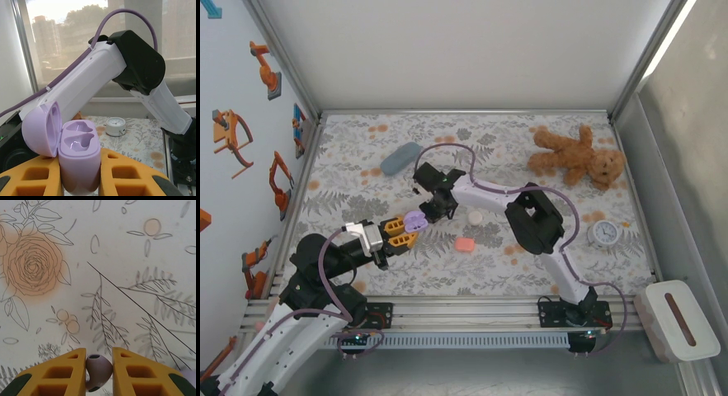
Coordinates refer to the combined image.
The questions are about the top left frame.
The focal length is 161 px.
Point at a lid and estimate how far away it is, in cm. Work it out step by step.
Position in the image: (41, 129)
Edges: (37, 153), (46, 102)
Apparent size = sqrt((46 - 37)^2 + (153 - 102)^2) = 52 px
Actual size ≈ 2.5 cm
Distance = focal length * actual size / apparent size = 161 * 2.5 / 52 = 7.7 cm
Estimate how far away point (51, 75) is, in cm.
101.4
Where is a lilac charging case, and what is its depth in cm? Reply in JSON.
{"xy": [80, 153], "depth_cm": 6.9}
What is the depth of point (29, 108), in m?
0.25
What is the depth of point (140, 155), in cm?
53.0
